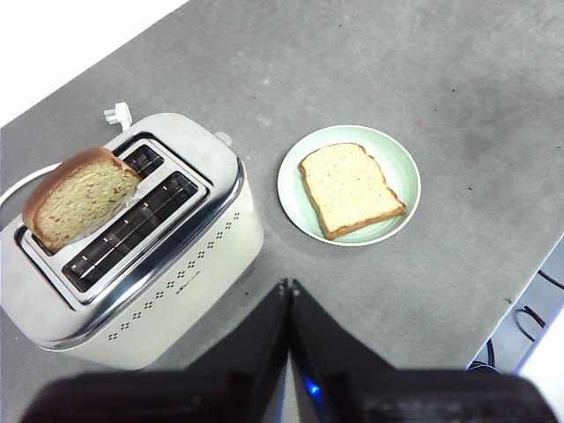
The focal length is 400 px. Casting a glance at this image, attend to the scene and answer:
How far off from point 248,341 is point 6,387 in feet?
1.877

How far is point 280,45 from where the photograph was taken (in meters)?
0.731

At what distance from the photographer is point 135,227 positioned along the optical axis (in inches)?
15.72

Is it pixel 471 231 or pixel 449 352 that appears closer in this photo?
pixel 449 352

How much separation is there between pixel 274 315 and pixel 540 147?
63.0cm

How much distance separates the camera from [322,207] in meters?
0.557

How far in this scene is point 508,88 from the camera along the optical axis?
645 mm

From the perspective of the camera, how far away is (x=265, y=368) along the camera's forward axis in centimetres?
8.5

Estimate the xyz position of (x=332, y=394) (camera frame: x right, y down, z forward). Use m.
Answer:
(0.007, 0.031, 0.067)

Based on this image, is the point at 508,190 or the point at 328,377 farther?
the point at 508,190

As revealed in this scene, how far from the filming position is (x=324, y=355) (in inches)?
3.30

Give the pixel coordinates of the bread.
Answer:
[352,187]

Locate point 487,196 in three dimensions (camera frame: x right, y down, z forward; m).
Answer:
(0.280, -0.023, 0.565)

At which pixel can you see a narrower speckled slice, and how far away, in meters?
(77, 197), 0.372 meters

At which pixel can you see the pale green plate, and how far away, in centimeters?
(287,189), 58.7 centimeters

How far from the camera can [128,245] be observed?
1.242 ft

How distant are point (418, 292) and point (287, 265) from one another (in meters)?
0.172

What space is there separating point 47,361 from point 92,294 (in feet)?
0.801

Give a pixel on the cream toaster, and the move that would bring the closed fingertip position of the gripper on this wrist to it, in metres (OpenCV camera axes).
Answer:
(158, 264), offset (-0.117, 0.020, 0.227)

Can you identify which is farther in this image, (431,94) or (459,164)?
(431,94)

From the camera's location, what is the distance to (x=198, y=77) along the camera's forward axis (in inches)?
27.89
